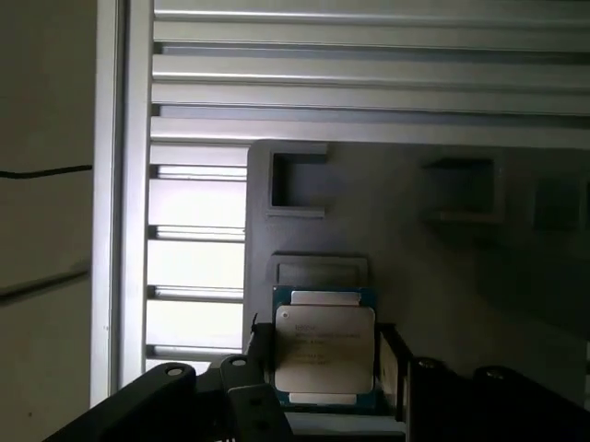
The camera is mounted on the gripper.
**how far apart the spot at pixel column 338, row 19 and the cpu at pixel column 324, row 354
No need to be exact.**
roughly 20 cm

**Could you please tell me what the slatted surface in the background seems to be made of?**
Metal, likely aluminium

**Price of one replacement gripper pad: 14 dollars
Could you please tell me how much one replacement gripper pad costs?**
14 dollars

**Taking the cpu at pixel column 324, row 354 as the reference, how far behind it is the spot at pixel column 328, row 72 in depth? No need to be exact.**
roughly 8 cm

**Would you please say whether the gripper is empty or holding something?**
The gripper's jaws are positioned around a square chip, one on each side of it.

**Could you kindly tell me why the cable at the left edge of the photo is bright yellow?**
The cable at the left edge is actually dark, not bright yellow.

